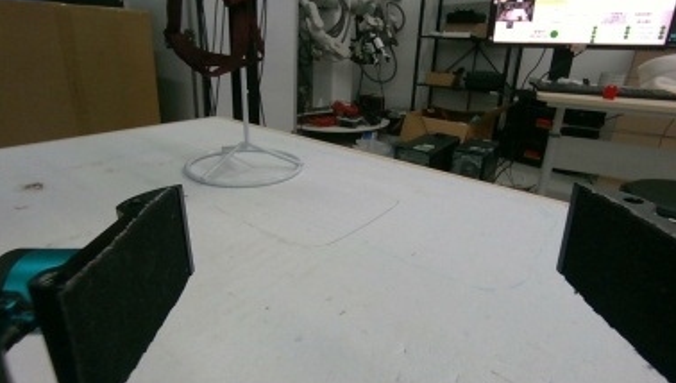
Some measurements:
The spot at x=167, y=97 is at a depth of 86.3 in.
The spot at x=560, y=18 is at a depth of 58.4 in.
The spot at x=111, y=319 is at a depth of 2.4 in.
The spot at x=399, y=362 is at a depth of 7.8 in.
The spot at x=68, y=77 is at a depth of 59.2 in.
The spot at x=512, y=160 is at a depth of 109.1 in.
